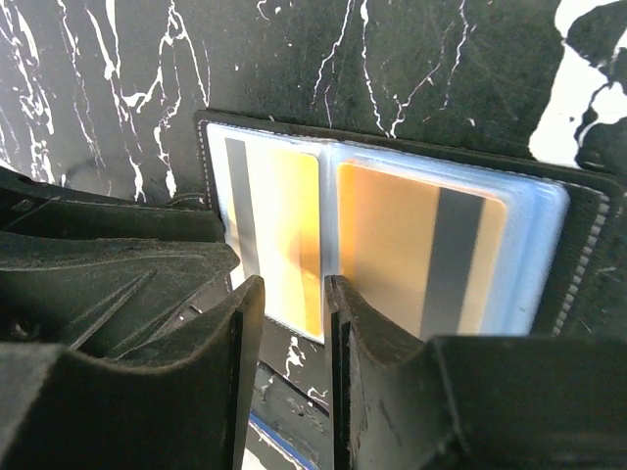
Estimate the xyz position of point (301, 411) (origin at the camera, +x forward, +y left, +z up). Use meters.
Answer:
(0.239, 0.008, -0.108)

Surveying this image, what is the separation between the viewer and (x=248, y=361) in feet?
0.351

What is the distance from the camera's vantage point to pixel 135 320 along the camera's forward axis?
0.154 meters

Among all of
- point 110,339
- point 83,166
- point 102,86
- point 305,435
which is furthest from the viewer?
point 83,166

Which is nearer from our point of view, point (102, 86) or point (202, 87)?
point (202, 87)

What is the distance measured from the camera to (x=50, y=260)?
4.98 inches

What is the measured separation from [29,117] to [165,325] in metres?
0.239

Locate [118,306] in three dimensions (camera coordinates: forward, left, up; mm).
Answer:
(145, 74, -26)

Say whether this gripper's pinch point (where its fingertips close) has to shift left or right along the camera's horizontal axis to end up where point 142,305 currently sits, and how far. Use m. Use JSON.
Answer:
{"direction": "left", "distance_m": 0.060}

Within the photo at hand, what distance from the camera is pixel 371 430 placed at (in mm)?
60

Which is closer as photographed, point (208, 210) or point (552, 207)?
point (552, 207)

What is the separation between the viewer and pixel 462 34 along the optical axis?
0.099m

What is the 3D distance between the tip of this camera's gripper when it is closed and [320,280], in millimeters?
17

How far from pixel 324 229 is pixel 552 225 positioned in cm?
7.6

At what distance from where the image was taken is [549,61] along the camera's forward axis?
9.1 centimetres

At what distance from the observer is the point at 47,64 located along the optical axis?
0.780 feet

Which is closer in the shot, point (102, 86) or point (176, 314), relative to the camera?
point (176, 314)

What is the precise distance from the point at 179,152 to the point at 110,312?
0.088m

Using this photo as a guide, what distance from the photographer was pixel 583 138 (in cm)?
9.3

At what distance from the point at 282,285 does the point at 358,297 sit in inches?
2.66

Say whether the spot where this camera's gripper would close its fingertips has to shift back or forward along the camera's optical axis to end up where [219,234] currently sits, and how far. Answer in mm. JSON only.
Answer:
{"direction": "forward", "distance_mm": 37}

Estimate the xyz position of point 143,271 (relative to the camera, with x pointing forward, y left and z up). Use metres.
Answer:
(0.147, 0.065, -0.013)

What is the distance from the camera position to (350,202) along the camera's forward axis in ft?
0.439

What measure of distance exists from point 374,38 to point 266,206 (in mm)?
79

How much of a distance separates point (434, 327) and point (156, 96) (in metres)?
0.164

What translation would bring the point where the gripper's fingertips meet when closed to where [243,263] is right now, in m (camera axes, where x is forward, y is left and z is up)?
(0.047, 0.028, 0.004)

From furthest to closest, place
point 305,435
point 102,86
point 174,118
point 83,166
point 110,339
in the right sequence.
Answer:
point 83,166, point 305,435, point 102,86, point 174,118, point 110,339
